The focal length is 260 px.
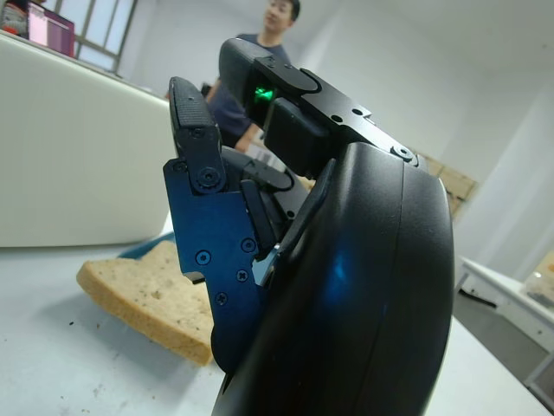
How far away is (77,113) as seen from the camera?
19.6 centimetres

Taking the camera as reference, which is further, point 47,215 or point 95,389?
point 47,215

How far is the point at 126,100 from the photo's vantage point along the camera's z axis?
218 mm

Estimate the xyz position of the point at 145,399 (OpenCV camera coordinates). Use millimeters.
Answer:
(-79, 124, 163)

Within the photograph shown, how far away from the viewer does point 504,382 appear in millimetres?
381

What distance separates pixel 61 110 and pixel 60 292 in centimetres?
13.9

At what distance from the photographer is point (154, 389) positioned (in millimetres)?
172

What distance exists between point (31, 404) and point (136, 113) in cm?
21.1

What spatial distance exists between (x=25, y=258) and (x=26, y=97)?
0.131 metres

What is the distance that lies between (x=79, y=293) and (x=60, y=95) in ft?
0.496

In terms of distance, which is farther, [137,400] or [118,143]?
[118,143]

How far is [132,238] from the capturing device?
0.291 meters

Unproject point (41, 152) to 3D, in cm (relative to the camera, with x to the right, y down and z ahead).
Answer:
(-17.0, -3.9, 19.2)

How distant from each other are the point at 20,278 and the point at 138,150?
0.452 ft

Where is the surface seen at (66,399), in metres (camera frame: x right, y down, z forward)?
(-0.116, 0.111, 0.143)

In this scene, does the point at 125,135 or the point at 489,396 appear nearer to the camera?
the point at 125,135

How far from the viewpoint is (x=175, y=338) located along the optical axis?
18.1 cm

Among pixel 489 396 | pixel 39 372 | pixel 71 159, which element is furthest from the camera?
pixel 489 396

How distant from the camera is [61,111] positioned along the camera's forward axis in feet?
0.619

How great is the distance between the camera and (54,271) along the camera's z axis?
21.6 centimetres

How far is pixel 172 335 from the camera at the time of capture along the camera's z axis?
7.12 inches

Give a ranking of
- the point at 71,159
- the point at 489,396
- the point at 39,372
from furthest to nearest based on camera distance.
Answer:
the point at 489,396
the point at 71,159
the point at 39,372

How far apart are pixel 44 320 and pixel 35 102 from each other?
0.491ft
